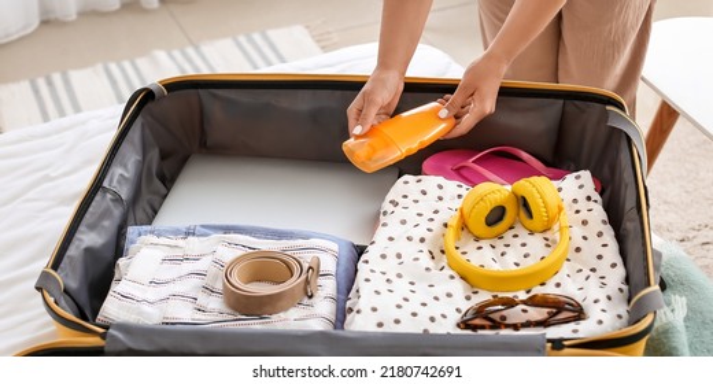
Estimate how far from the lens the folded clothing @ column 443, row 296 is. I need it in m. approx. 1.54m
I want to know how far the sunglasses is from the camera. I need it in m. approx. 1.50m
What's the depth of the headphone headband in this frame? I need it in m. approx. 1.54m
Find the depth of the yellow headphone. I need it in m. approx. 1.63m
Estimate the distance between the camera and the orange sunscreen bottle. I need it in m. approx. 1.69m
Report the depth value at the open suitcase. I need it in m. approx. 1.86m
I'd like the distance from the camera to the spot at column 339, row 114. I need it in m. approx. 1.84m
